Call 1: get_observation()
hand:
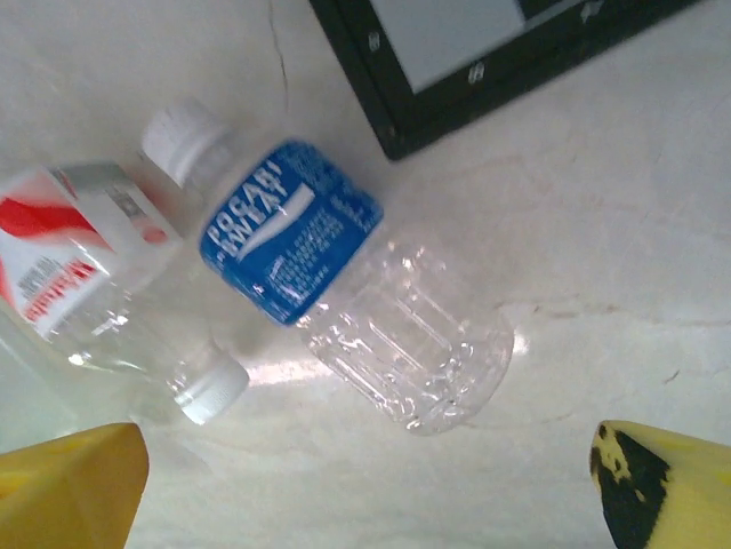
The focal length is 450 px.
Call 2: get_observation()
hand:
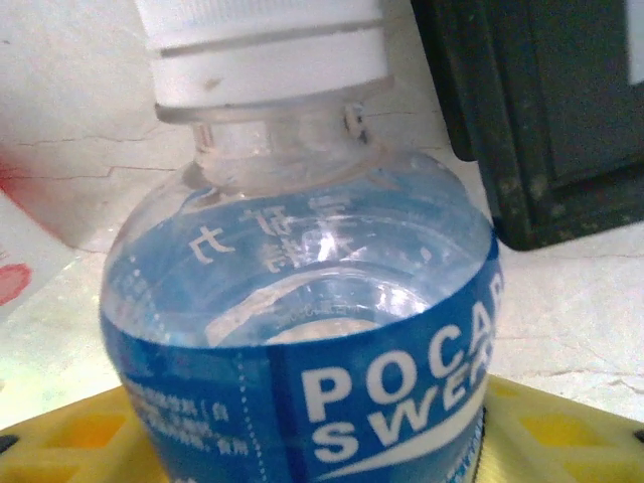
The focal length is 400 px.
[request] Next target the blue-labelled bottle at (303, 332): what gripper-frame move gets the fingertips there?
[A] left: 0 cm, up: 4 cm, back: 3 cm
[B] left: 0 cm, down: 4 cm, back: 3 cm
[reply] [A]
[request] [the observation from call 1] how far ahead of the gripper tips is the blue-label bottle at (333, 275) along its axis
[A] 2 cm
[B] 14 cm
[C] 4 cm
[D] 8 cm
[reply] [D]
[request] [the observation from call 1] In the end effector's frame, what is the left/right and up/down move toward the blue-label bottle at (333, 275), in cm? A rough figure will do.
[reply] left: 1 cm, up: 0 cm
